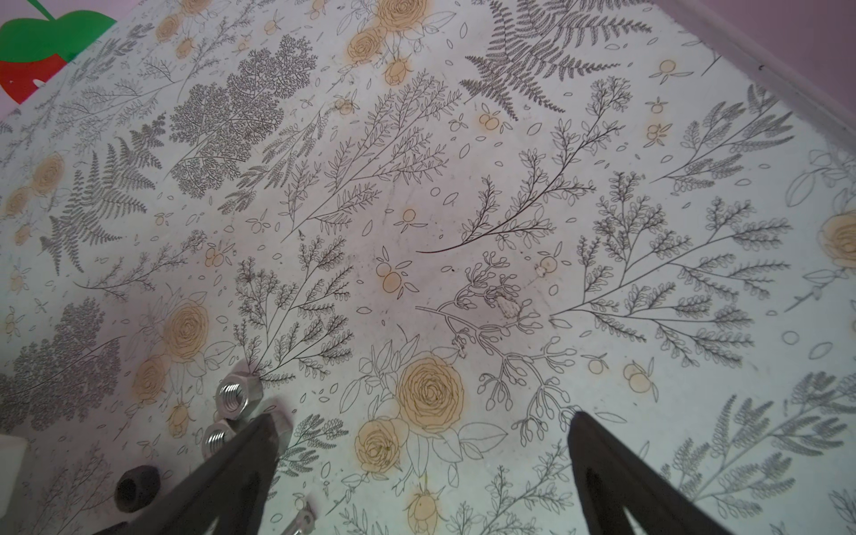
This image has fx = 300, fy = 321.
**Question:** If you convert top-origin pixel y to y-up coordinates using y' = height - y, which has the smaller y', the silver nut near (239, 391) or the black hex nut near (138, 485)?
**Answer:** The black hex nut.

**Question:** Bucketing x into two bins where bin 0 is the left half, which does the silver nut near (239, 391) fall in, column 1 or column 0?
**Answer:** Column 0.

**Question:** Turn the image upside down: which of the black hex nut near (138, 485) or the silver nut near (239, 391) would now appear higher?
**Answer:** The black hex nut.

